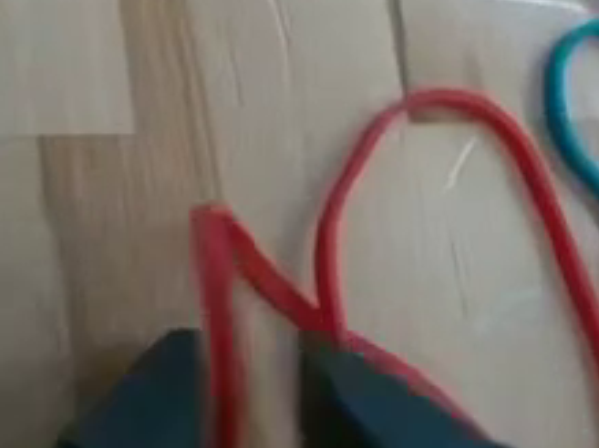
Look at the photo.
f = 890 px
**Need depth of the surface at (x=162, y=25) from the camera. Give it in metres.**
I'd say 0.118 metres.

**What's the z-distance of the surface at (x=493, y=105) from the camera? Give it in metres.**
Around 0.143 metres.

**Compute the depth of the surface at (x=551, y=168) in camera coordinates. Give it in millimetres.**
149 millimetres from the camera.

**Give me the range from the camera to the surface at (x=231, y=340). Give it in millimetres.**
114 millimetres, roughly.

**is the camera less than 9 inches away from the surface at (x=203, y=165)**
yes

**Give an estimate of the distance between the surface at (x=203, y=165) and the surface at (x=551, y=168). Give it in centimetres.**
Roughly 6.1 centimetres in a straight line.

